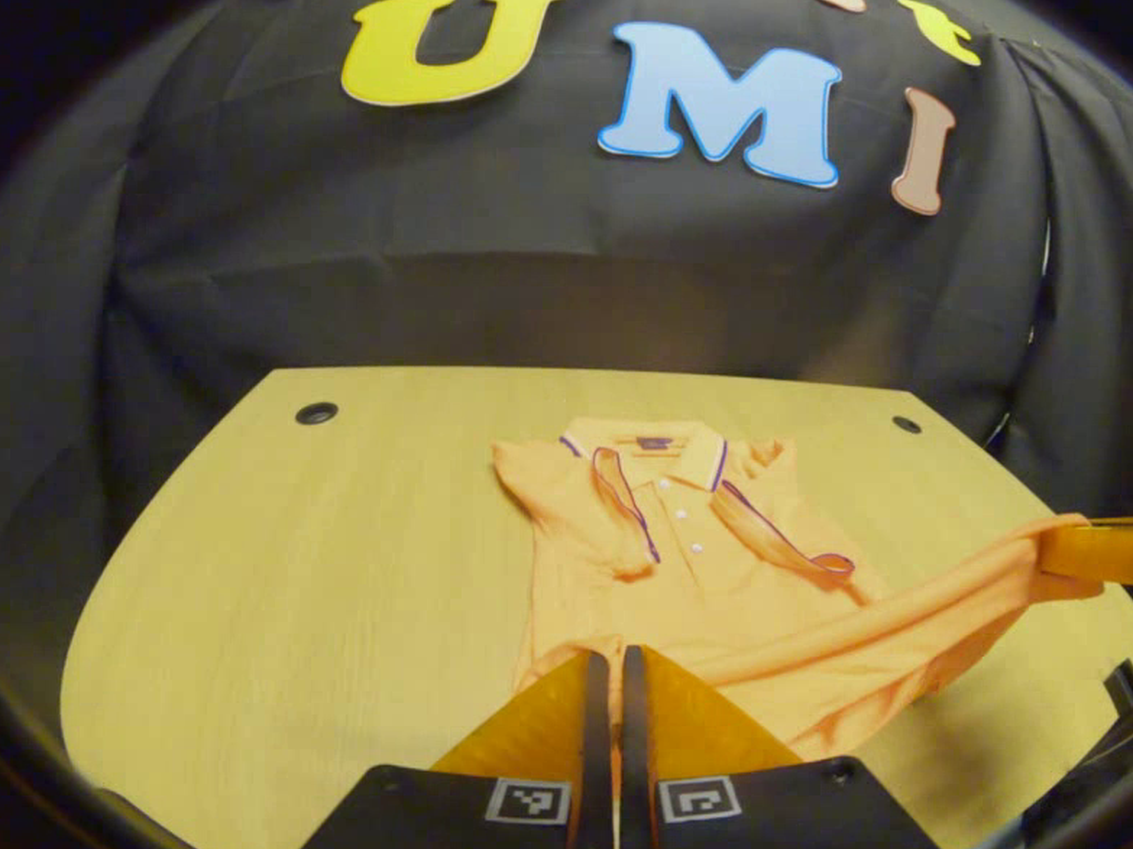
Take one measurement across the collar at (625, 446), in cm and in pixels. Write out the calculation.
True span ~ 18.1 cm
Edges: (561, 439), (725, 458)
Apparent span = sqrt((725 - 561)**2 + (458 - 439)**2) = 165 px
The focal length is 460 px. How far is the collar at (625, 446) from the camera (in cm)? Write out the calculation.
Depth = focal length * true span / apparent span = 460 * 18.1 / 165 = 50.5 cm
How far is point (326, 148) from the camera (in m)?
0.440
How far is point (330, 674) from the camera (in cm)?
23.2
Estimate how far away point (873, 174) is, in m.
0.548
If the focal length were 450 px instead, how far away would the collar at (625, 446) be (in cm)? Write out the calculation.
Depth = focal length * true span / apparent span = 450 * 18.1 / 165 = 49.4 cm
